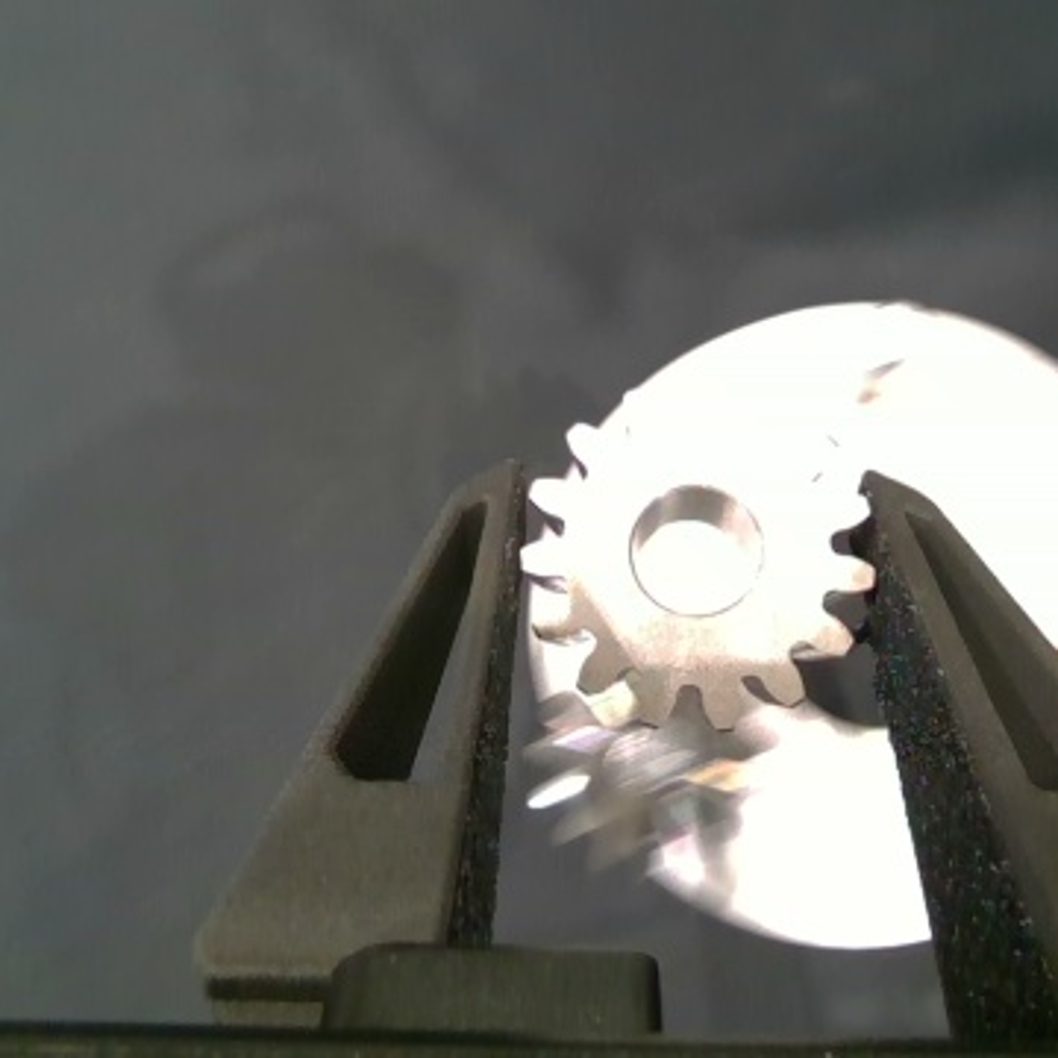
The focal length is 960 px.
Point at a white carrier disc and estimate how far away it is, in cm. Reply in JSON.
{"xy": [991, 442], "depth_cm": 21.5}
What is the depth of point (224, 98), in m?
0.23
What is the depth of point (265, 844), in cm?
7.1
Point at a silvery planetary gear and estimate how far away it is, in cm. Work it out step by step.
Location: (692, 574)
Edges: (526, 572), (870, 581)
Apparent size = √((870 - 526)² + (581 - 572)²) = 344 px
True size ≈ 3.9 cm
Depth = focal length · true size / apparent size = 960 · 3.9 / 344 = 10.9 cm
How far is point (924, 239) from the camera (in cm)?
22.4
